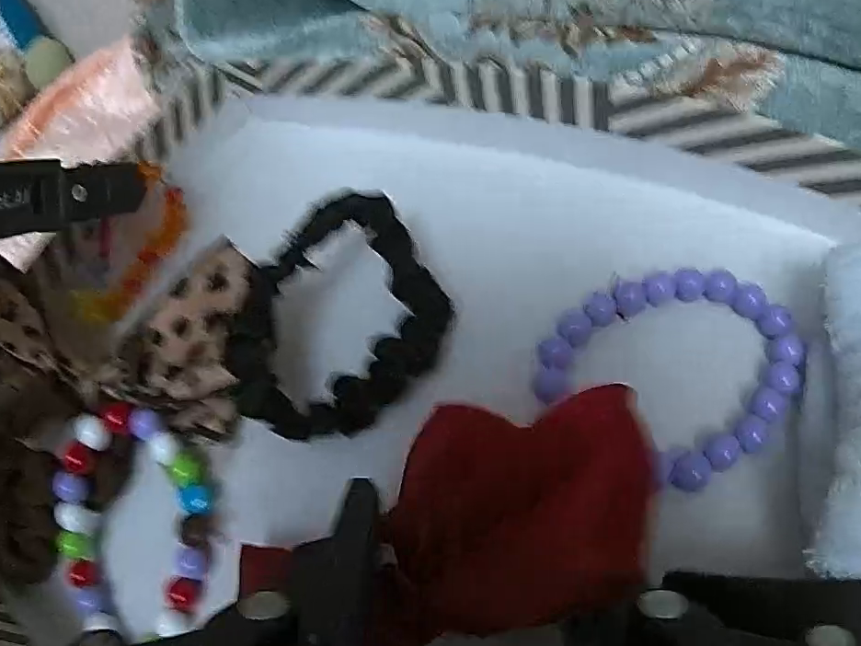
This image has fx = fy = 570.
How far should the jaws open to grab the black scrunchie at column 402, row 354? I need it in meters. 0.067 m
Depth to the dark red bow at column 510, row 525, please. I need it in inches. 4.0 in
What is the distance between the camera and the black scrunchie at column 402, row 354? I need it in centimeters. 15.1 cm
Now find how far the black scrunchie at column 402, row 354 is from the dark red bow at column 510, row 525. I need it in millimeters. 63 mm
